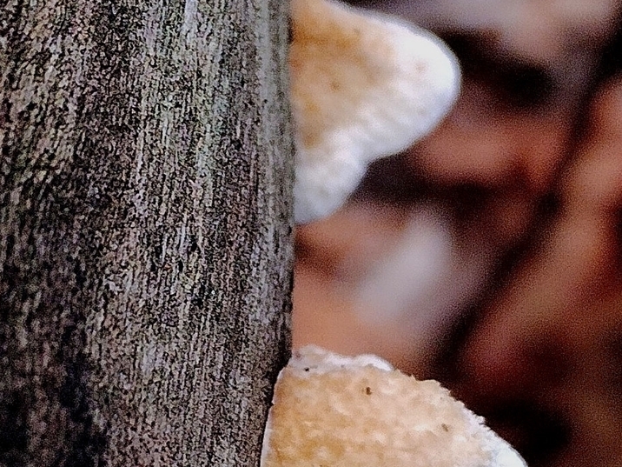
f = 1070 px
Give me the width of the mushroom cap at (357,95), please. Report lengths in centimetres. 2.8 cm
Depth of the mushroom cap at (357,95) from the viewer? Report lengths in centimetres. 13.6 cm
